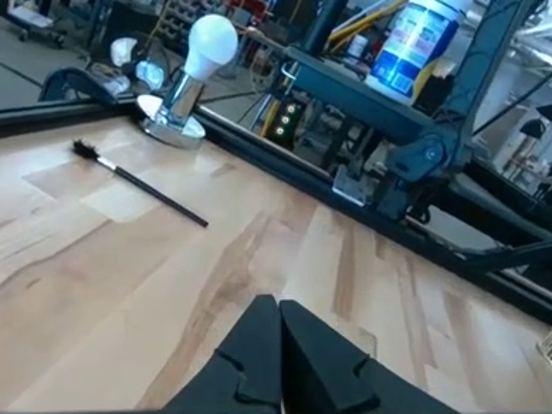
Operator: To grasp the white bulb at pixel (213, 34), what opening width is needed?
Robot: 5.7 centimeters wide.
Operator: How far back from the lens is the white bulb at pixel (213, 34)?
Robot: I'd say 53.2 centimeters.
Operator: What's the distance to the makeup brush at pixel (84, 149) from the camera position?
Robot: 43.1 centimeters or so.
